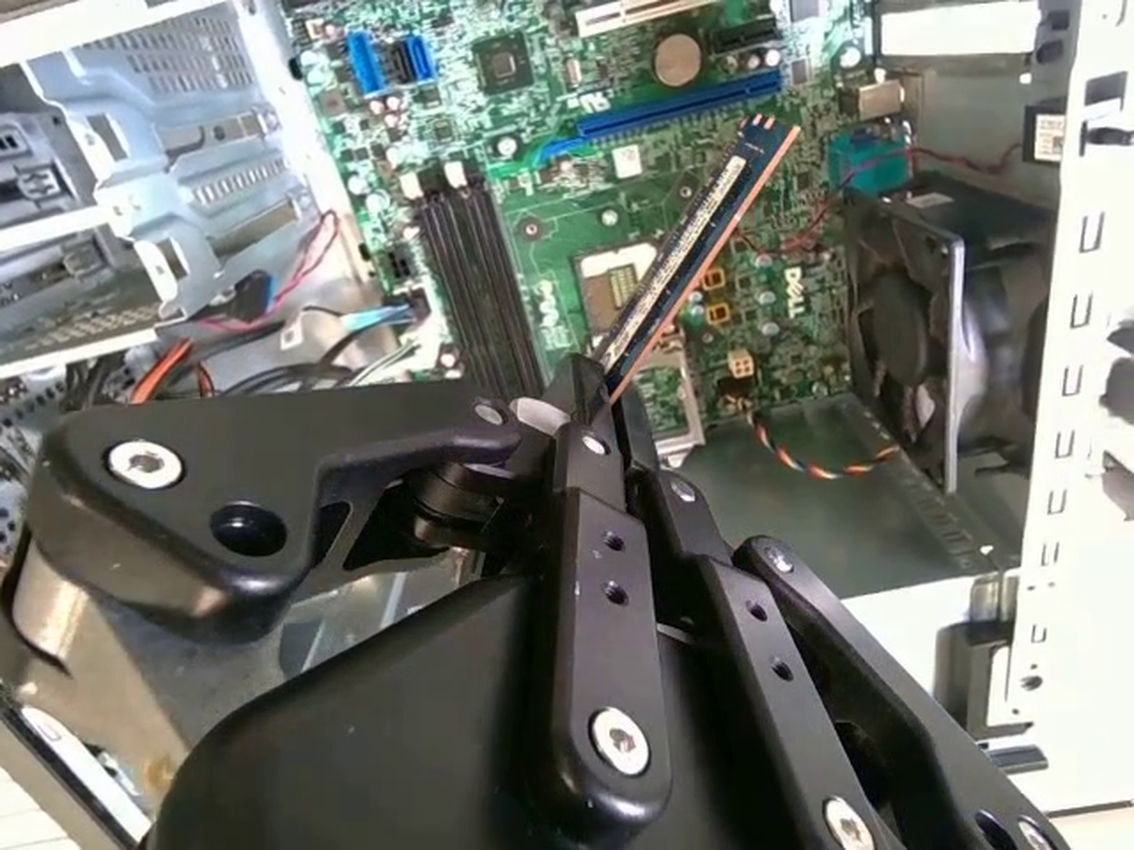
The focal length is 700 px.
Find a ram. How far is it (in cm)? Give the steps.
Position in the image: (691, 239)
Endpoints: (606, 381), (775, 120)
Span in pixels = sqrt((775 - 606)^2 + (381 - 120)^2) = 311 px
Real span ≈ 6.1 cm
Depth = focal length * real span / span in pixels = 700 * 6.1 / 311 = 13.7 cm
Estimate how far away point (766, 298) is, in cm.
34.6
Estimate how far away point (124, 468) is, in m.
0.066
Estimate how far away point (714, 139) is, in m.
0.320
